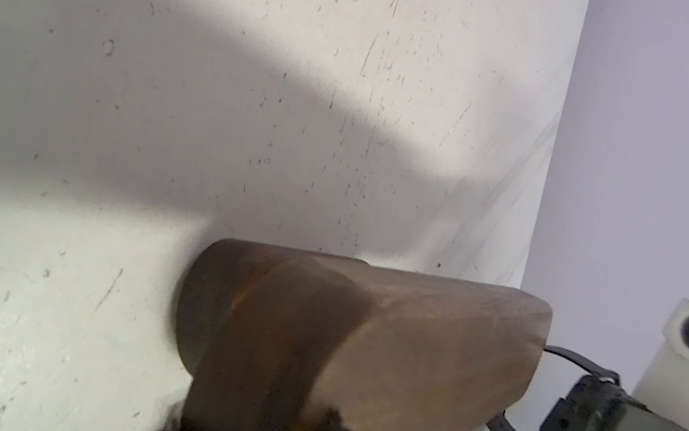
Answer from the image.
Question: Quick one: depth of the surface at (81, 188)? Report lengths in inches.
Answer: 5.4 in

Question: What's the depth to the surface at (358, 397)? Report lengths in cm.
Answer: 11.8 cm

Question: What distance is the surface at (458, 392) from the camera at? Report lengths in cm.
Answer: 18.6 cm

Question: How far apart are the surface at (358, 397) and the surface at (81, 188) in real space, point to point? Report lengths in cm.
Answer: 8.7 cm

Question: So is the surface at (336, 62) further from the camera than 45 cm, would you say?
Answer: no

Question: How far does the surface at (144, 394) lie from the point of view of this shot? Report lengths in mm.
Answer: 181 mm

